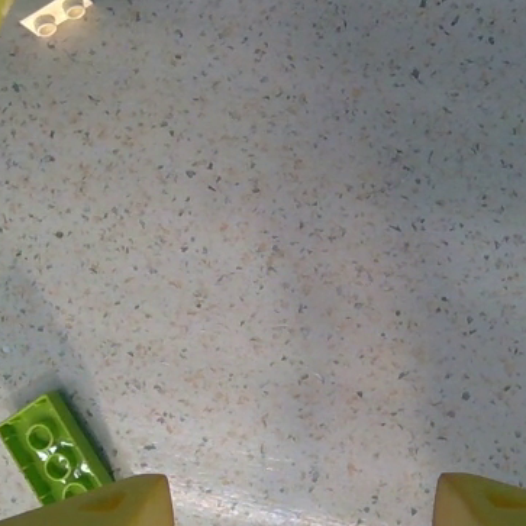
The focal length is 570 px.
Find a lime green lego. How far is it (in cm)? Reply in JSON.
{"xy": [51, 449], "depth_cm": 26.8}
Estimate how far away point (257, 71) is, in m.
0.258
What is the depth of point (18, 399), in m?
0.277
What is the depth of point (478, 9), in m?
0.246
